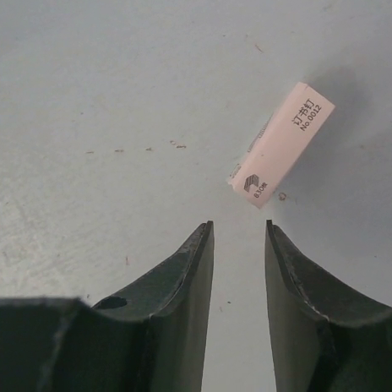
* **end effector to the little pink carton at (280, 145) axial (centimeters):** 2.9
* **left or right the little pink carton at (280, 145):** right
